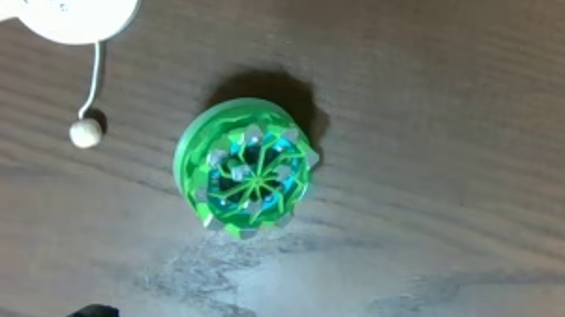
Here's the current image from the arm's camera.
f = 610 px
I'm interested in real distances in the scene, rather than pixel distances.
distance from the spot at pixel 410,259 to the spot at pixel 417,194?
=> 3.1 centimetres
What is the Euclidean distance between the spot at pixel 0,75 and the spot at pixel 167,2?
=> 7.3 centimetres
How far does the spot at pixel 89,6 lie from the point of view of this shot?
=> 25.5 centimetres
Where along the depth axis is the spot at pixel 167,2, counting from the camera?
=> 26.0 centimetres
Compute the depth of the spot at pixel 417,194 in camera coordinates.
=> 26.8 centimetres
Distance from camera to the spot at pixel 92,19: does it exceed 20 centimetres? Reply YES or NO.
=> YES
